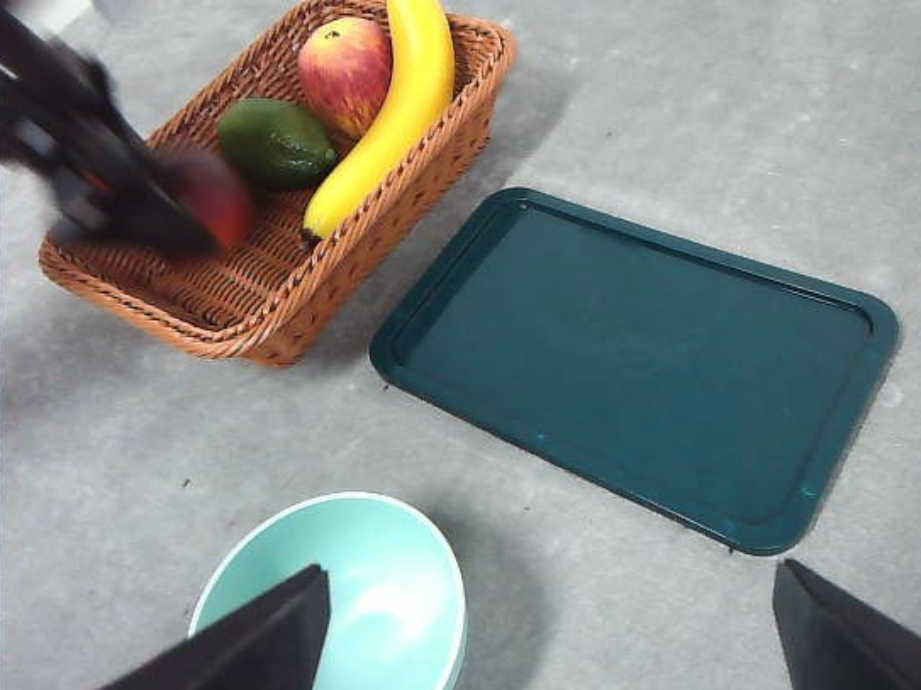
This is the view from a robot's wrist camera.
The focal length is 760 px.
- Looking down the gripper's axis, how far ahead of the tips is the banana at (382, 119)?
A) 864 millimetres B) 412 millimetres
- B)
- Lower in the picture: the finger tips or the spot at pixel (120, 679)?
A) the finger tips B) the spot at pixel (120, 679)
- B)
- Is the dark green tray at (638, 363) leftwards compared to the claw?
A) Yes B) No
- B)
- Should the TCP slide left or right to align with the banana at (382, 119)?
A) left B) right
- A)
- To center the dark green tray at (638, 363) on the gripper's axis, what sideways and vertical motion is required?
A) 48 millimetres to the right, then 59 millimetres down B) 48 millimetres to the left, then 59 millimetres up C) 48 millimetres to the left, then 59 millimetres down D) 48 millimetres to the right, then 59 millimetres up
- A)
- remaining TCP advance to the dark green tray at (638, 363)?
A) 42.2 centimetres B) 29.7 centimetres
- B)
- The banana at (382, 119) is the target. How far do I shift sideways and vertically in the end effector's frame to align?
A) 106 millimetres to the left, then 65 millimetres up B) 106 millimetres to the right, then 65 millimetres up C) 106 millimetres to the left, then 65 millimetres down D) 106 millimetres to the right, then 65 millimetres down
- A)
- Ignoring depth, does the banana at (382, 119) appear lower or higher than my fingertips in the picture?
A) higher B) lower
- A)
